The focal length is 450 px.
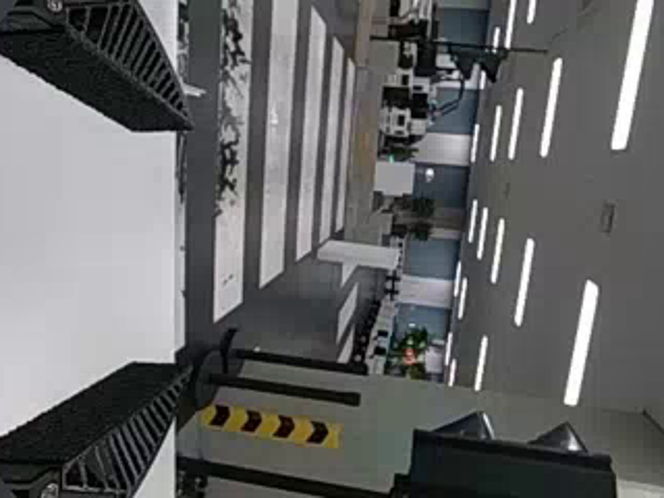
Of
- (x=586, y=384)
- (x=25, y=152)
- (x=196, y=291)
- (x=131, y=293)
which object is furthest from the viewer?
(x=586, y=384)

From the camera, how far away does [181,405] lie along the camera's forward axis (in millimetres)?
2324

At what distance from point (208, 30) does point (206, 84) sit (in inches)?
9.99

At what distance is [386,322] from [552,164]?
21.946 ft

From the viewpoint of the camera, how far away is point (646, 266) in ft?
9.825

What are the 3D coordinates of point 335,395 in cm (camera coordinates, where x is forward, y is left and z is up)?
(239.0, -2.0, -77.7)

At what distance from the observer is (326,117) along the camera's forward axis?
4761 mm

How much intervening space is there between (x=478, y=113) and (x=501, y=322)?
24.509ft

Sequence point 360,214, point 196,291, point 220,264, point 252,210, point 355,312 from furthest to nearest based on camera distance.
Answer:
point 355,312 → point 360,214 → point 252,210 → point 220,264 → point 196,291

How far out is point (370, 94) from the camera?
7003 millimetres

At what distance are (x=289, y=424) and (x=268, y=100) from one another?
206.5cm

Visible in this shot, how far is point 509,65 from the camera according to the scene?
9.179 m

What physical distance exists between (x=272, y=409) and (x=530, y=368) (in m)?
4.014

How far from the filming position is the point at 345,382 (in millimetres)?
3036

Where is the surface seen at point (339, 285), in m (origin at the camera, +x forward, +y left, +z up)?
(6.792, -0.121, -0.547)

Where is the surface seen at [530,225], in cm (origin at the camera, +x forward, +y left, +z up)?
(629.5, -284.0, 34.1)

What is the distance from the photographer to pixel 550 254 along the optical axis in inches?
204.99

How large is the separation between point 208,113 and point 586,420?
282.7 cm

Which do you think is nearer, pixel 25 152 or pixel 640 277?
pixel 25 152

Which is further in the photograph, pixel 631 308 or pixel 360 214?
pixel 360 214

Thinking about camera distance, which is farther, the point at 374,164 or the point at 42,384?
the point at 374,164

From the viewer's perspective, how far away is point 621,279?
132.33 inches

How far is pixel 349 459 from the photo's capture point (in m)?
2.404
